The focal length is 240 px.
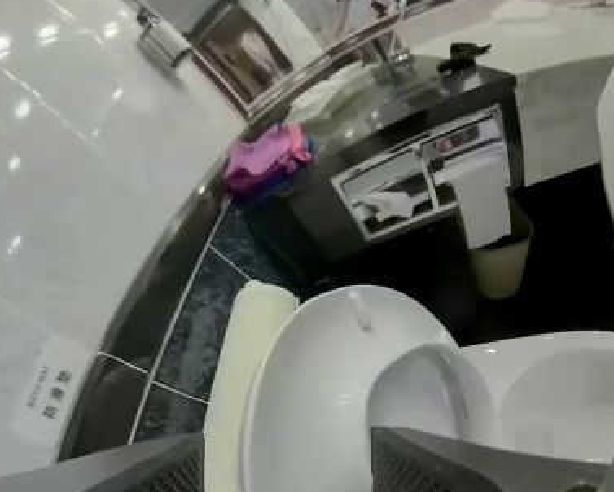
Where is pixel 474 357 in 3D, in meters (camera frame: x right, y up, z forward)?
(0.347, -0.206, 0.416)

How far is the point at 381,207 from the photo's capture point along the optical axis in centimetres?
47.7

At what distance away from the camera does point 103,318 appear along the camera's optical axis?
20.3cm

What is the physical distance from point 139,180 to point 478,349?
2.228ft

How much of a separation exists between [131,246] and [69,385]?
176mm

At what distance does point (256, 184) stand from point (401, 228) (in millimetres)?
301

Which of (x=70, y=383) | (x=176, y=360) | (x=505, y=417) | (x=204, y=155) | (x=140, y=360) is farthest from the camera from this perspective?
(x=204, y=155)

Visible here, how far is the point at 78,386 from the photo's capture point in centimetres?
14.9

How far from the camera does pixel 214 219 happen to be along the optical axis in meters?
0.426

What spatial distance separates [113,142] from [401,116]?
431 mm

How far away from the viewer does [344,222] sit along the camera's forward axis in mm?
509

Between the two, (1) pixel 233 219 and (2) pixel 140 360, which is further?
(1) pixel 233 219

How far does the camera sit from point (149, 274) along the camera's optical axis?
10.80 inches

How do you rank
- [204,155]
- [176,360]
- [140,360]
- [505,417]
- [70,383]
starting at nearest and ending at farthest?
[70,383] → [140,360] → [176,360] → [505,417] → [204,155]

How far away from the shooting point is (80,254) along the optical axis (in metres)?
0.210

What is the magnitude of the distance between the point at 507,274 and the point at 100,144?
3.449ft

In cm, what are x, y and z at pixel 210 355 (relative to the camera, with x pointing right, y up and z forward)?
(-13.2, -14.5, 29.6)

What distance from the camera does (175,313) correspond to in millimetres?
280

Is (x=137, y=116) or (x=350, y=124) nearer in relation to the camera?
(x=137, y=116)

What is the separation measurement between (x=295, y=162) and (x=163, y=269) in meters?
0.291

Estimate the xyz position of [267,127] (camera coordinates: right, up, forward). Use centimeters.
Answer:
(-10.9, 35.2, 72.5)

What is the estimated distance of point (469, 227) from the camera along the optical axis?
0.475 metres

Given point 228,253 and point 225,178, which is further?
point 225,178
